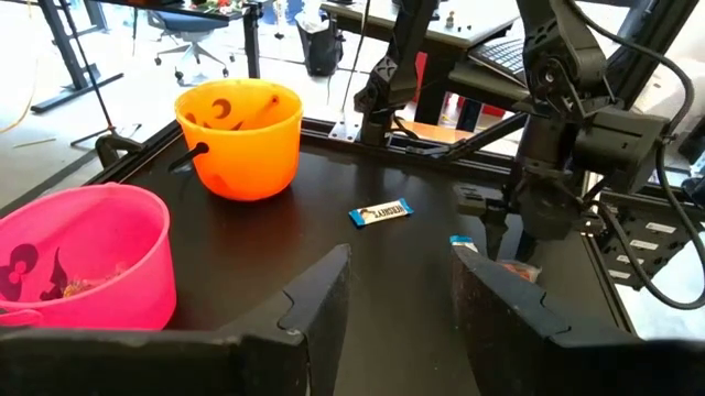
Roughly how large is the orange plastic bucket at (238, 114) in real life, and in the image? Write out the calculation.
Actual span ≈ 15.0 cm
Opposite edges: (184, 134), (299, 144)
Apparent span = √((299 − 184)² + (144 − 134)²) = 115 px
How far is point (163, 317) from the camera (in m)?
0.364
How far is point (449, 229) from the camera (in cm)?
53.3
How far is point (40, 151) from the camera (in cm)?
199.3
